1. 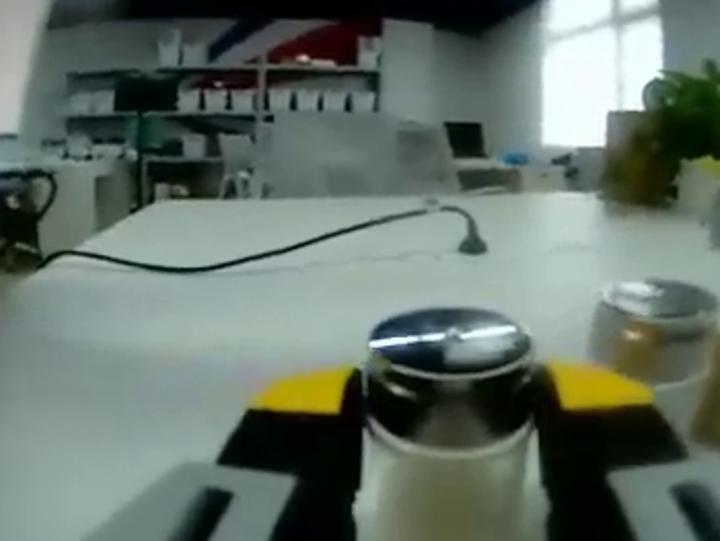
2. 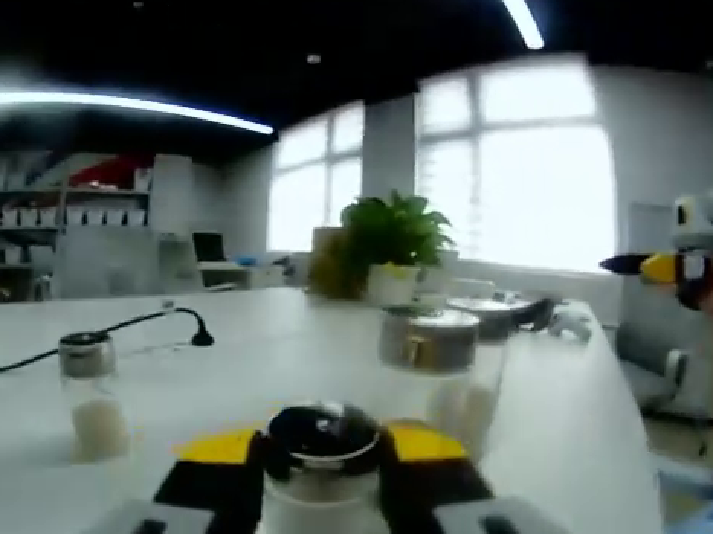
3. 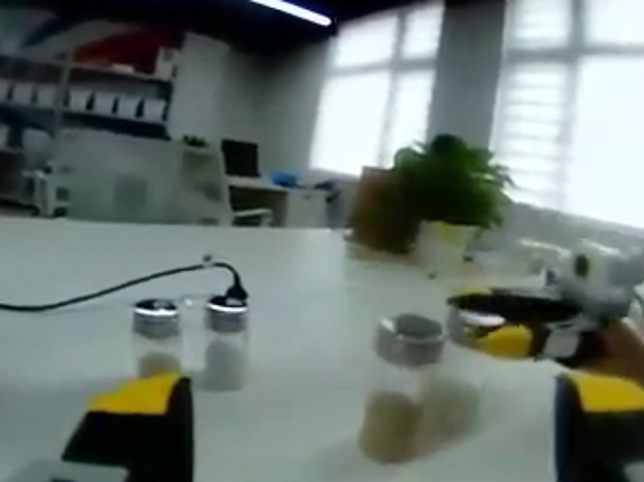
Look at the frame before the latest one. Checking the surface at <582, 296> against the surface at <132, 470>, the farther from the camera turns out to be the surface at <582, 296>.
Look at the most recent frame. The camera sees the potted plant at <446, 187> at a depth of 1.0 m.
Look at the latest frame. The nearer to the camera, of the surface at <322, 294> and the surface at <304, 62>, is the surface at <322, 294>.
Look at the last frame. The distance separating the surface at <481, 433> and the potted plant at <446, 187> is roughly 0.8 m.
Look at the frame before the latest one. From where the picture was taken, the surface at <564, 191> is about 2.0 m away.
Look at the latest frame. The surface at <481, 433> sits 0.3 m from the camera.
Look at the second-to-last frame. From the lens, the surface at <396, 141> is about 2.9 m away.
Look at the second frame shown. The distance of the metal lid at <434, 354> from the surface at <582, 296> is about 2.3 m.
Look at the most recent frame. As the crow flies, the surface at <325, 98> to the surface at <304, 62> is 0.8 m.
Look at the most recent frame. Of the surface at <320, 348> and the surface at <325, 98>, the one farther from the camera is the surface at <325, 98>.
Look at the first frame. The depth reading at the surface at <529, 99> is 4.1 m.
